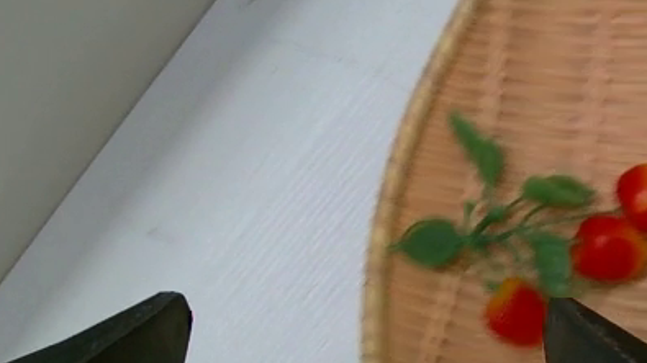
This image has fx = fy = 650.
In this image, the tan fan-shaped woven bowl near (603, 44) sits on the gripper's right.
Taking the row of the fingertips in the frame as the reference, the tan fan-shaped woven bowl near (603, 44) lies above it.
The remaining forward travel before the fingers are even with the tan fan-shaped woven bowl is 5 inches.
